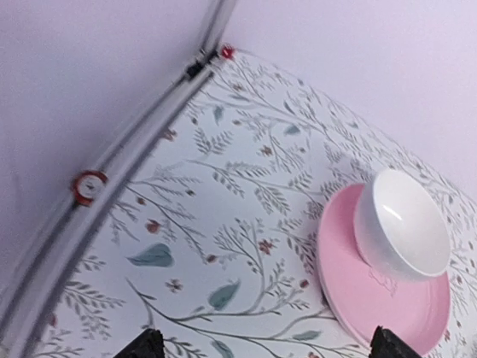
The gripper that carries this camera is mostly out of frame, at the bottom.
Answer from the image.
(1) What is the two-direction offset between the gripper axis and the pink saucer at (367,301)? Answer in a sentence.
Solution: Shift 97 mm right and 114 mm down.
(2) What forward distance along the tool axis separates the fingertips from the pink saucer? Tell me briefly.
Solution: 130 mm forward.
